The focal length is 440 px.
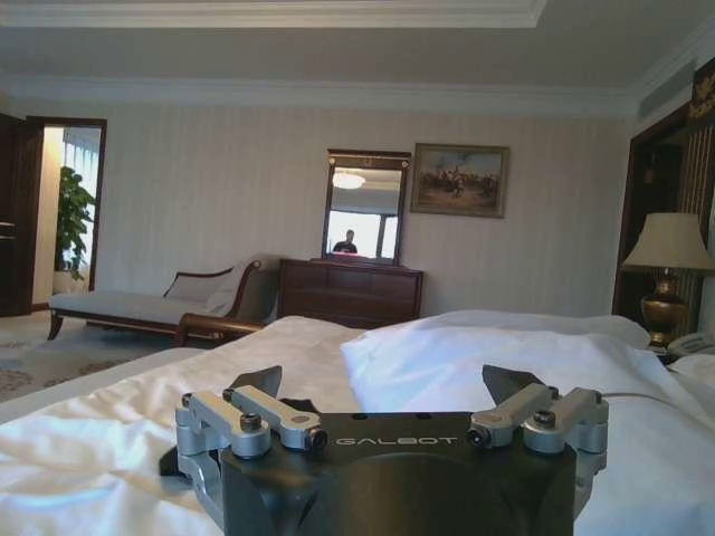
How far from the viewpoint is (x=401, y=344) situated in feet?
1.879

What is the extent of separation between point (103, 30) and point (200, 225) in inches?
65.75

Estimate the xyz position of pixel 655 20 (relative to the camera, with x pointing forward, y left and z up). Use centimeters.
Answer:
(258.3, -174.0, 149.0)

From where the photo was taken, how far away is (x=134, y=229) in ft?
13.946

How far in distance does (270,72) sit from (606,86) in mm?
2728

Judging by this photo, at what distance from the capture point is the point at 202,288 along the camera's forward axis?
399.7 cm

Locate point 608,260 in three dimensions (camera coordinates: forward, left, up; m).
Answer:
(3.562, -2.018, 0.102)

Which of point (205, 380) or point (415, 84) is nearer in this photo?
point (205, 380)

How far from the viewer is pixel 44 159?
4472 millimetres

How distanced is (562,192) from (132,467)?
12.278 feet

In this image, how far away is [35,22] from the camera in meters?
3.294

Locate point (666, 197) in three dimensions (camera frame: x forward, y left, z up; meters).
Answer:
(3.285, -2.301, 0.573)

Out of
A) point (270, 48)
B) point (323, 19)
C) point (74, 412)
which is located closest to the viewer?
point (74, 412)

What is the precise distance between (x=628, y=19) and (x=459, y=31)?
980 mm

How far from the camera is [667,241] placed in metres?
2.254

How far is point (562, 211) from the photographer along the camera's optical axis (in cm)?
361.9

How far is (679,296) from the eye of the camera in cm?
230.8

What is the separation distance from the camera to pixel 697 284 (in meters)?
2.431

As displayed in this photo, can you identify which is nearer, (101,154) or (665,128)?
(665,128)

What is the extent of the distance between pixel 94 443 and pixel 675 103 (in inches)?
141.80

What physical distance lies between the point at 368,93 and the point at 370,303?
186.1 cm

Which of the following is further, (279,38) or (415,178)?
(415,178)

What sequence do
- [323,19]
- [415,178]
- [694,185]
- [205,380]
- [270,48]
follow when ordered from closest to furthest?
[205,380]
[694,185]
[323,19]
[270,48]
[415,178]
